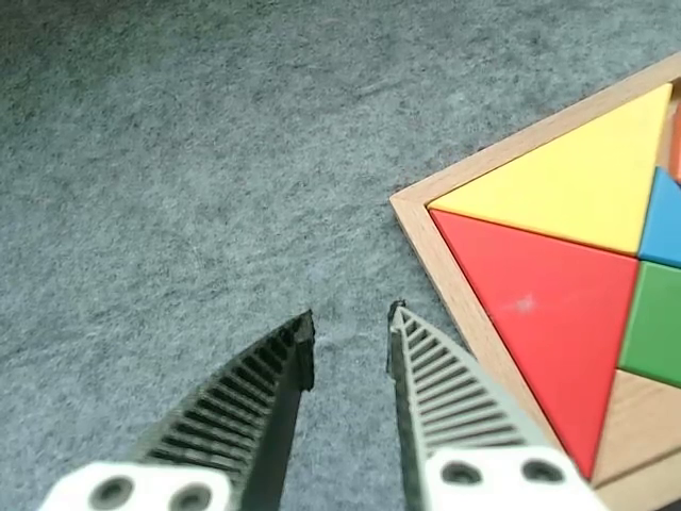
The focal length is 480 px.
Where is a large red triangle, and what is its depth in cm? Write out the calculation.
Position in the image: (554, 297)
Edges: (506, 345), (635, 271)
Apparent size = √((635 - 506)² + (345 - 271)²) = 149 px
Actual size ≈ 4.6 cm
Distance = focal length × actual size / apparent size = 480 × 4.6 / 149 = 14.8 cm
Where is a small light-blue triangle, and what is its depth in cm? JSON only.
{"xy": [661, 242], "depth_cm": 15.1}
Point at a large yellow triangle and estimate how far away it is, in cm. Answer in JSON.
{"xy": [578, 188], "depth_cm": 16.4}
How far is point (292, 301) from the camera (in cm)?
18.5
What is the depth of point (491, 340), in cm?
15.3
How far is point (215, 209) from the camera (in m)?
0.211
